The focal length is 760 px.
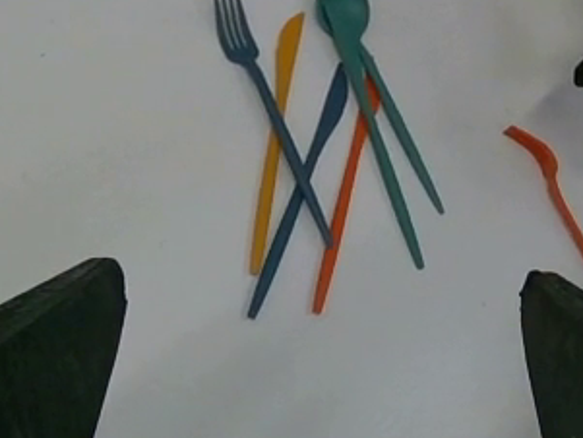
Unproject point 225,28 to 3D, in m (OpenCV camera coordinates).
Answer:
(-0.042, -0.123, 0.490)

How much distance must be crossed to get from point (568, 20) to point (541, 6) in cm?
2.7

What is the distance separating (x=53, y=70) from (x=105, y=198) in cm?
8.3

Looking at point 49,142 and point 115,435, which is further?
point 49,142

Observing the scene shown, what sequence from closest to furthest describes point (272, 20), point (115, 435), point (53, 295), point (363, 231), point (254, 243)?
point (53, 295), point (115, 435), point (254, 243), point (363, 231), point (272, 20)

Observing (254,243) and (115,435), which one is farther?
(254,243)

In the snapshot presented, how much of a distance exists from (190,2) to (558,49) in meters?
0.293

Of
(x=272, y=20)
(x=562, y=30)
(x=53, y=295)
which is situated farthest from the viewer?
(x=562, y=30)

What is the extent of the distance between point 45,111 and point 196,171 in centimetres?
9.0

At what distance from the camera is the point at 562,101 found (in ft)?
1.862

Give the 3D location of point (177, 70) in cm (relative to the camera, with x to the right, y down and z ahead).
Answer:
(-7.0, -9.1, 47.1)

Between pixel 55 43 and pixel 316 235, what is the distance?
0.190 metres

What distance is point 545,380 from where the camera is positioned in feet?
0.413

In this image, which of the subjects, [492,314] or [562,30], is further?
[562,30]

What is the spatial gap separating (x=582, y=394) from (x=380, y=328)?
1.160ft

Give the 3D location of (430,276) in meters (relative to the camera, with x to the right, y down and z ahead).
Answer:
(0.089, 0.036, 0.479)

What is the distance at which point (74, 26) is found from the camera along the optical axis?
1.503 feet

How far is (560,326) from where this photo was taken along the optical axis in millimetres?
117

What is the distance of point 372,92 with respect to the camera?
1.674ft

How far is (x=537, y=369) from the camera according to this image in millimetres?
133

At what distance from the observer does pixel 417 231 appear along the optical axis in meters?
0.487

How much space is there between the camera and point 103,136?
0.442 m

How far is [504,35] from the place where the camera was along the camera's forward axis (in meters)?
0.572
